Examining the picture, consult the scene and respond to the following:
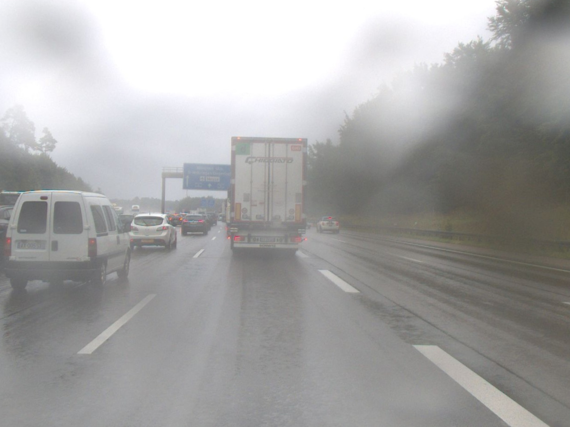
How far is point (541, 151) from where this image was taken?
59.8 metres

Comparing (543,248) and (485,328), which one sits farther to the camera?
(543,248)

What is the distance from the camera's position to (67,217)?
13818 millimetres

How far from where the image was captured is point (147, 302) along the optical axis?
12.7 m

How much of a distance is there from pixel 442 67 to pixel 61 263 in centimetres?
6874

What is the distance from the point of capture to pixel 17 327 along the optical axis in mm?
13617

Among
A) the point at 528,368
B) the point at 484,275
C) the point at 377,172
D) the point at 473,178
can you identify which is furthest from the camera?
the point at 473,178

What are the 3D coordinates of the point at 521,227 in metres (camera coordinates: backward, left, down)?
(-43.93, -13.83, 0.79)

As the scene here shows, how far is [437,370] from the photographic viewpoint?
751 centimetres

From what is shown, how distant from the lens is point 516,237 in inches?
1597

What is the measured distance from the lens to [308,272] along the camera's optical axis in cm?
2535

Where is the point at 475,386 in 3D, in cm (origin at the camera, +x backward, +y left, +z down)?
(-681, -172, 149)

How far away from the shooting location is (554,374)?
7436 mm

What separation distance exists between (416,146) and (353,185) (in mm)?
53387

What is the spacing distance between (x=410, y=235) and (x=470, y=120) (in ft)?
45.6

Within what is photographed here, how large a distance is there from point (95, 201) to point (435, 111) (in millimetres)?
63209

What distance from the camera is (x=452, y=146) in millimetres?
79229

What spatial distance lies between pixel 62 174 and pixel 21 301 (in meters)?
2.33

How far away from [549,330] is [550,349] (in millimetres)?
1625

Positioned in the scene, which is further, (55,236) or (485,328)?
(55,236)

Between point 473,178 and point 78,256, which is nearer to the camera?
point 78,256

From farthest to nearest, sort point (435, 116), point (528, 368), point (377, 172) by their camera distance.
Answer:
point (435, 116), point (377, 172), point (528, 368)

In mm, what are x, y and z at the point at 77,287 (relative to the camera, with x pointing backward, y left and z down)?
(-13663, 3808, 1294)
